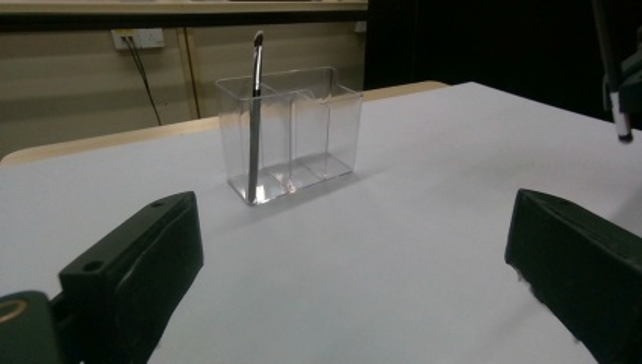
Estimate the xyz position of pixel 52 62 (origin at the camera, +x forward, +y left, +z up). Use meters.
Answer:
(1.108, 0.913, 0.403)

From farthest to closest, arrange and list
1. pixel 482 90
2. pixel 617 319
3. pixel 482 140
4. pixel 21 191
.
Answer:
pixel 482 90 → pixel 482 140 → pixel 21 191 → pixel 617 319

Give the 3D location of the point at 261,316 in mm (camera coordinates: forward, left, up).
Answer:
(204, 37, -84)

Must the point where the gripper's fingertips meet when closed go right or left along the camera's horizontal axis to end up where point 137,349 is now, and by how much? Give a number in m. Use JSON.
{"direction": "left", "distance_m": 0.046}

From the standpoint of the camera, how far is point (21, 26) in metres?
0.81

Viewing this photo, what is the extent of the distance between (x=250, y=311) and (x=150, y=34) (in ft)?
4.42

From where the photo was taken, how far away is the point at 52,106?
1.16 meters

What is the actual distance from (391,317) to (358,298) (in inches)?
0.97

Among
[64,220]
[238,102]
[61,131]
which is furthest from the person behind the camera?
[61,131]

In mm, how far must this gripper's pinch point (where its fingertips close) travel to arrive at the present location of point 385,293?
136

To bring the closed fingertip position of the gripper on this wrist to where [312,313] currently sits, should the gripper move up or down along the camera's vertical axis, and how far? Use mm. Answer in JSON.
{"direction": "down", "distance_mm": 77}

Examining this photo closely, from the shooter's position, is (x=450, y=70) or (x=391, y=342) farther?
(x=450, y=70)

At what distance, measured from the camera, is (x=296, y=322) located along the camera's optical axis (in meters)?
0.20

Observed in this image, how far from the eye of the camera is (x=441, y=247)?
265mm

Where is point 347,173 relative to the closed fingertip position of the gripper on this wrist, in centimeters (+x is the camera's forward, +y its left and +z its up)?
(24.5, -1.9, 1.5)

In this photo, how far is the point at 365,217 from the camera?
29.3cm

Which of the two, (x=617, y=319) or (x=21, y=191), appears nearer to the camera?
(x=617, y=319)

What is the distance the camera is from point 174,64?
4.401 feet

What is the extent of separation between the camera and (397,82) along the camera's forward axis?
1.58m

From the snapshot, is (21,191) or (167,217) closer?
(167,217)

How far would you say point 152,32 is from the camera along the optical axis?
4.038ft

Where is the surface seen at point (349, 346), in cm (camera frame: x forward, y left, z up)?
(19.0, -1.7, -9.6)

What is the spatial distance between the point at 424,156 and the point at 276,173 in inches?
7.84

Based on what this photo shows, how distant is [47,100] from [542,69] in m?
1.67

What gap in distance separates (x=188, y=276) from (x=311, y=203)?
22.7 cm

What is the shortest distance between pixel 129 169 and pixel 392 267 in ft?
0.94

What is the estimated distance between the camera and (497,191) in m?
0.34
